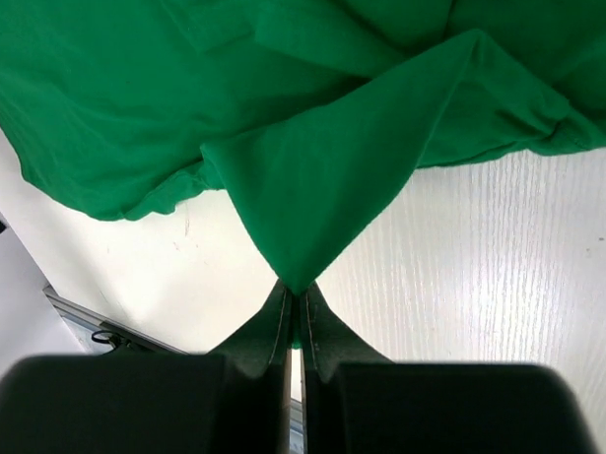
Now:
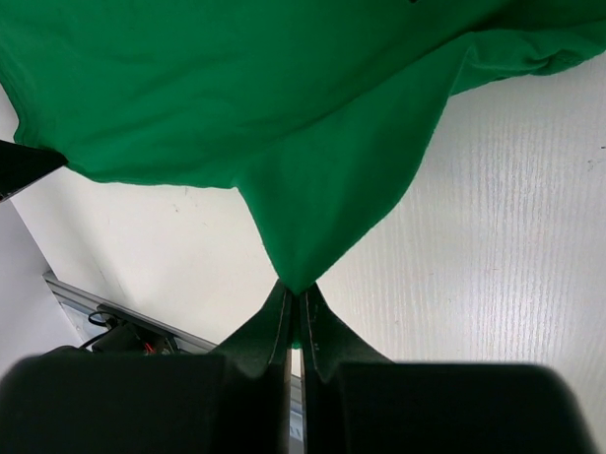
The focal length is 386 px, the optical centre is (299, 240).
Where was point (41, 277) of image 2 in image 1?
[42, 291]
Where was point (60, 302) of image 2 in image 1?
[62, 316]
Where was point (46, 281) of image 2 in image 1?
[47, 295]
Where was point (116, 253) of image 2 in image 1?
[117, 279]
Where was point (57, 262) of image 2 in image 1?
[57, 283]
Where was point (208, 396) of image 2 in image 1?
on the gripper
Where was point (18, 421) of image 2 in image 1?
on the gripper
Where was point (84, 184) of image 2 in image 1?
[83, 215]
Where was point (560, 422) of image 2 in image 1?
on the gripper
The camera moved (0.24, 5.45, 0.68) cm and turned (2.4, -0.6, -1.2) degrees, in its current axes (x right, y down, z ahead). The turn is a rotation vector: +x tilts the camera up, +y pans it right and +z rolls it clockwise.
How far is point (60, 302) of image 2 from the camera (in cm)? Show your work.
Match in image 1: (62, 316)
Lens distortion: small
With the camera's turn undone = (62, 316) rotated by (-2.4, 0.6, 1.2) degrees = (64, 327)
Parallax in y = 327 - 302 = 25 px
Pixels from centre = 327 - 240 = 87 px
Depth = (focal length * move down - pixels from centre * move ahead) / parallax = (386 * 5.45 - 87 * 0.68) / 25 = (2103.7 - 59.16) / 25 = 2044.54 / 25 = 81.8 cm
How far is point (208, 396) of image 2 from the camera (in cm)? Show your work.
Match in image 1: it moves with the camera, so can't triangulate
Estimated depth: about 3.2 cm
